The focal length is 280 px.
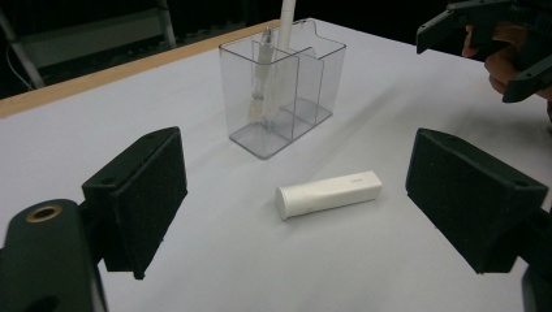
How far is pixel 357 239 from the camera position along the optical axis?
0.729 feet

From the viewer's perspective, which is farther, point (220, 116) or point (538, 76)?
point (220, 116)

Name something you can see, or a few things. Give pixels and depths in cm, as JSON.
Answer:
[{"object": "tube", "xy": [328, 194], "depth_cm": 23.1}]

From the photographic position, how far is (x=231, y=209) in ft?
0.793

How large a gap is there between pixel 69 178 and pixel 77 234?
0.862ft

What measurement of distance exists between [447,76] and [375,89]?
5.50 inches

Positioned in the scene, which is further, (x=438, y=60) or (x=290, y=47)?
(x=438, y=60)

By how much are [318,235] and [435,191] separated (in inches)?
5.75

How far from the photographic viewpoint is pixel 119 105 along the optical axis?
0.363 metres

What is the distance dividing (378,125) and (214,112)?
0.668 ft

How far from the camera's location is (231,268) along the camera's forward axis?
0.202 meters

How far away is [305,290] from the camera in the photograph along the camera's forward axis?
0.191 metres

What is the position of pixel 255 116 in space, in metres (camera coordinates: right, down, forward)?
(-0.019, -0.037, 0.261)

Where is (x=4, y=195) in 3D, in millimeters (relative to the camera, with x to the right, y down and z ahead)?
(-240, 35, 249)

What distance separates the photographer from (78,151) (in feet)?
0.967

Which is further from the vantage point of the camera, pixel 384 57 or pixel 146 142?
pixel 384 57

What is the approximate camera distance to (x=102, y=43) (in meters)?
1.550

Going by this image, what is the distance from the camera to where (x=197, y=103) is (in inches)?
14.66
